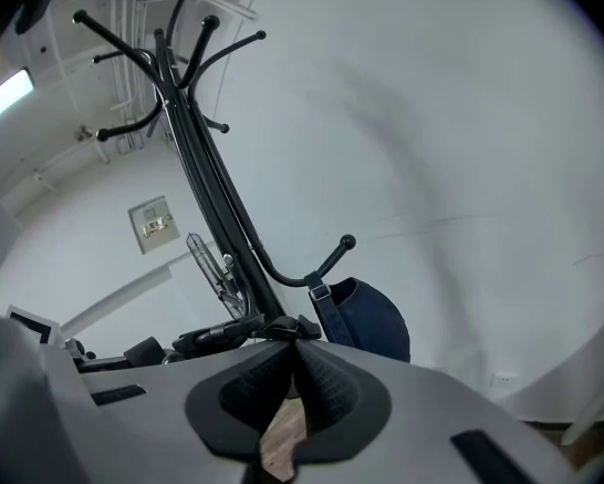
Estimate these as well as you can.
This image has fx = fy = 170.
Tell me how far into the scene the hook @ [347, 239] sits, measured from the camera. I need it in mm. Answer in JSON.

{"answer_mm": 217}

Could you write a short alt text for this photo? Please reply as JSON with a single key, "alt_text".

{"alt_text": "Tilted wide-angle view past a gripper's dark jaws toward a black stand with curved, ball-tipped arms and a dark blue item hanging from it, against a pale wall."}

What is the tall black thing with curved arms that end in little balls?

A coat rack

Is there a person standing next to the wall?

No, nobody can be seen standing by the wall.

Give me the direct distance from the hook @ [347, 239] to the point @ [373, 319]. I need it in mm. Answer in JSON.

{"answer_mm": 105}

